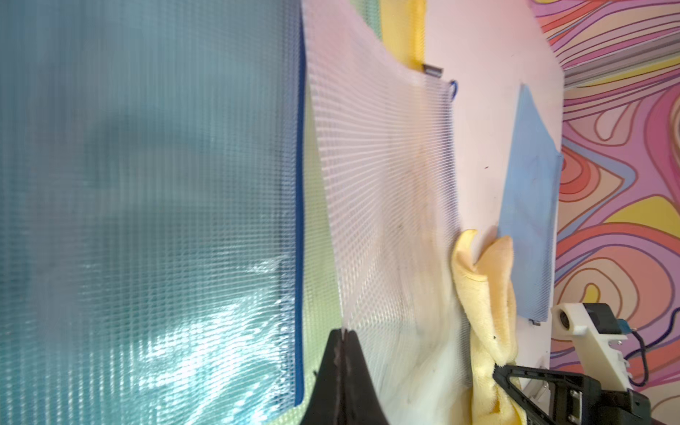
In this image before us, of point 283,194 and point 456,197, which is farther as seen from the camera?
point 456,197

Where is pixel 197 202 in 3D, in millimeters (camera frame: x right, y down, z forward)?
(-77, -5, 131)

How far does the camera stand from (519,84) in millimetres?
412

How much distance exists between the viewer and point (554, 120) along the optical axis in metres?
0.535

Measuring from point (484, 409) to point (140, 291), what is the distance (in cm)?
36.5

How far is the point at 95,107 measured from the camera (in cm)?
10.6

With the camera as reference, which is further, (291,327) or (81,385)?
(291,327)

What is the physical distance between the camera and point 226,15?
0.135 m

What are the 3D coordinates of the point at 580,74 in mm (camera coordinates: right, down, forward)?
(596, -321, 597)

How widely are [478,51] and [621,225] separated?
1.676 ft

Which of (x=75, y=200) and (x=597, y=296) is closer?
(x=75, y=200)

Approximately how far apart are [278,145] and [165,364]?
12.7cm

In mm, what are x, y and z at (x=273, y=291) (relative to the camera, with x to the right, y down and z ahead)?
(-43, 47, 158)

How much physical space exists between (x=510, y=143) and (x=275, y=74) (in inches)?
15.43

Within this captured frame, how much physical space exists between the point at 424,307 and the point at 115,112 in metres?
0.272

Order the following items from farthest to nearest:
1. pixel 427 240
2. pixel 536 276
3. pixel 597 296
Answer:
pixel 597 296, pixel 536 276, pixel 427 240

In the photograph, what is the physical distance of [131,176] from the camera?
11.4 cm

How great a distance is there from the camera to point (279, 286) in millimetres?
160

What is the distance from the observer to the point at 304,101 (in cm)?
16.4

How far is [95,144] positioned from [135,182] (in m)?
0.020

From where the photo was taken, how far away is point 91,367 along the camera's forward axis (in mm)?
108

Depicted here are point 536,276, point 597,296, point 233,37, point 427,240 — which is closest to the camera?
point 233,37

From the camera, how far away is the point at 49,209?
9.9 centimetres
